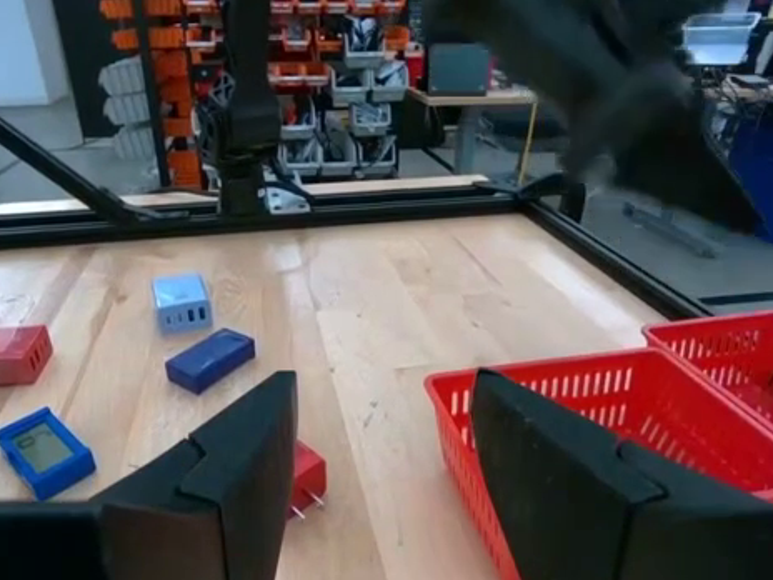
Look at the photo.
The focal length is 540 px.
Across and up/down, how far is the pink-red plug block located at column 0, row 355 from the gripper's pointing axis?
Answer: 25 centimeters left, 12 centimeters down
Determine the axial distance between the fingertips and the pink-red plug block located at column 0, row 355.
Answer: ~25 centimeters
